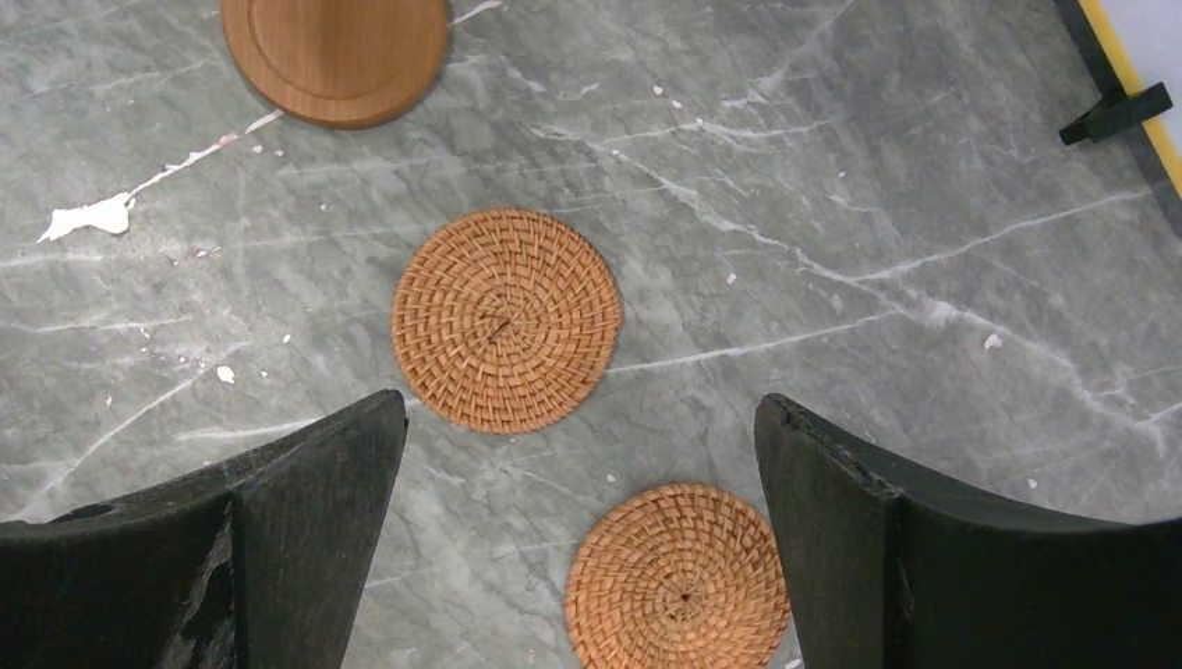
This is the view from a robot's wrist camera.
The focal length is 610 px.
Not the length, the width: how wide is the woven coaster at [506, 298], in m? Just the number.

0.096

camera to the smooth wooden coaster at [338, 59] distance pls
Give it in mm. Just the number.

254

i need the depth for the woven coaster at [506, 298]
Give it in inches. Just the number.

10.4

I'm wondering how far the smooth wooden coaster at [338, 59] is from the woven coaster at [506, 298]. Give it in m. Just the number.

0.123

